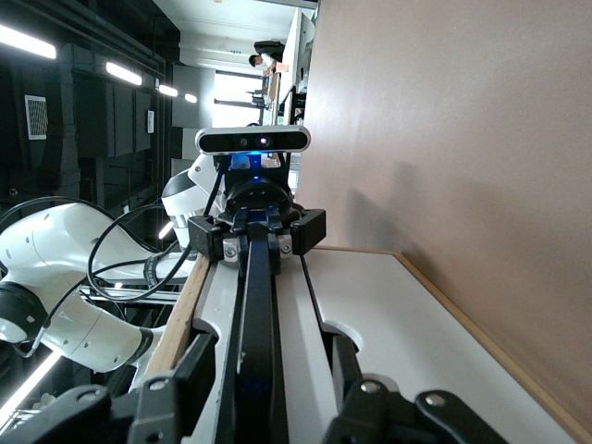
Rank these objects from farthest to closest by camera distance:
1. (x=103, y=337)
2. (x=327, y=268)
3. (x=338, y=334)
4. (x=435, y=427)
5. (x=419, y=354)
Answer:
(x=103, y=337)
(x=327, y=268)
(x=338, y=334)
(x=419, y=354)
(x=435, y=427)

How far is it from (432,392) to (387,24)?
1.660 feet

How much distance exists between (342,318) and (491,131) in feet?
0.55

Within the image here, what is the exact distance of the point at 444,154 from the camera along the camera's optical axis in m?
0.31

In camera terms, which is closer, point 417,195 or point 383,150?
point 417,195

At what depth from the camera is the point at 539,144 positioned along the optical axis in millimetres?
207

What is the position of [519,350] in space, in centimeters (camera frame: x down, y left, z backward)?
(7.5, -13.0, -20.9)

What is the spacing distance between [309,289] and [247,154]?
14.8cm

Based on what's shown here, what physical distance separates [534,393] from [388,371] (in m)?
0.08

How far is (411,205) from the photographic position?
1.219ft

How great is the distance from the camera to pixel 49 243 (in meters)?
0.49

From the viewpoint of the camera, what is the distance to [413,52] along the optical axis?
1.297 ft

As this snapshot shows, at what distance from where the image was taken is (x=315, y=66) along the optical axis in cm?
115.7

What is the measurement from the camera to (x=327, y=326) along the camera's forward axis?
0.741 feet

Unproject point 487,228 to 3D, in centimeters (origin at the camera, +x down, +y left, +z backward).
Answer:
(0.4, -13.1, -24.7)

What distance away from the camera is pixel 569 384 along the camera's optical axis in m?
0.18

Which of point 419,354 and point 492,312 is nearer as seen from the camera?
point 419,354

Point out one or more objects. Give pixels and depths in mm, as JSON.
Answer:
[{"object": "handle", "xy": [257, 296], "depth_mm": 177}]
